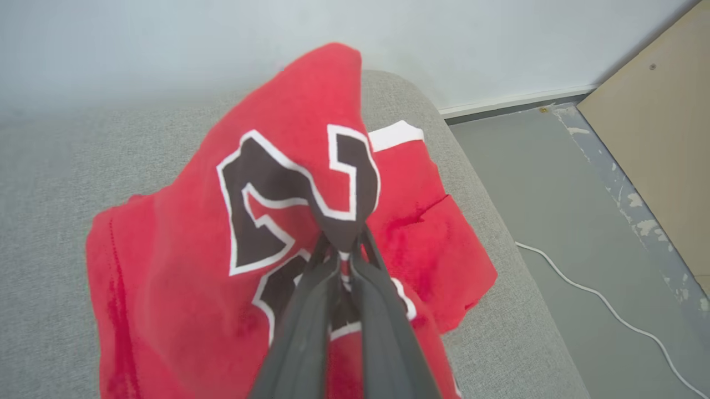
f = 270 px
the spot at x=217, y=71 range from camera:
38.3 cm
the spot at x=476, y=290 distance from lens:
19.2 cm
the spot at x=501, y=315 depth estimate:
21.7 cm
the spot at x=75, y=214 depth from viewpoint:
19.4 cm
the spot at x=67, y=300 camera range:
17.0 cm
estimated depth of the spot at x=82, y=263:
18.1 cm
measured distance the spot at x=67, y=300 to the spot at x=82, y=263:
2.5 cm
